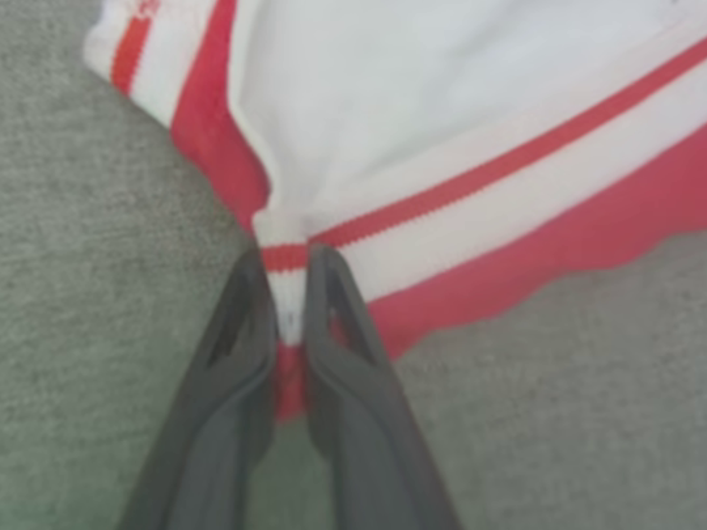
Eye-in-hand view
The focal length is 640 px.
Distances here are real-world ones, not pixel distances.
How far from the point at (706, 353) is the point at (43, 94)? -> 123 millimetres
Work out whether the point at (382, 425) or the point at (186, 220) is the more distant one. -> the point at (186, 220)
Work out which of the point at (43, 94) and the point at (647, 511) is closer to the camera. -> the point at (43, 94)
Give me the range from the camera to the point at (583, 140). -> 113 millimetres
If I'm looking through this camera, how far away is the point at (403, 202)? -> 106 millimetres
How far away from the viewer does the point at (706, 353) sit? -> 121 millimetres
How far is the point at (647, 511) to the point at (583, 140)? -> 66 millimetres
